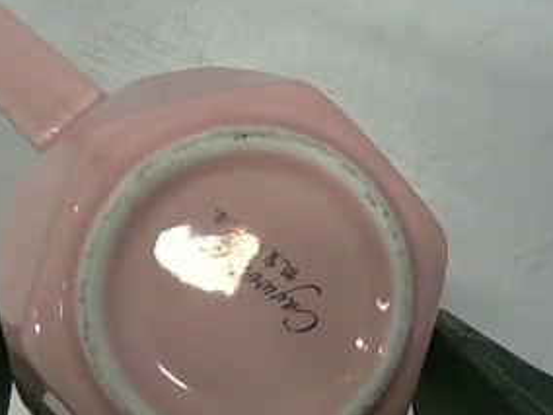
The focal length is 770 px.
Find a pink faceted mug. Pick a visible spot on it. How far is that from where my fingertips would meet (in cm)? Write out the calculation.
Where the fingertips would meet: at (214, 322), depth ≈ 14.9 cm
Pink faceted mug: at (222, 267), depth ≈ 10.8 cm
Ahead = object depth − fingertip depth = 10.8 − 14.9 = -4.1 cm
Right of the fingertips ≈ 0.2 cm
Down from the fingertips ≈ -1.3 cm
Total distance = √(ahead² + right² + down²) = √((-4.1)² + 0.2² + (-1.3)²) = 4.3 cm
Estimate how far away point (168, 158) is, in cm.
10.5
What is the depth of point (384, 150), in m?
0.353
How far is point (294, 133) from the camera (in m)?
0.112
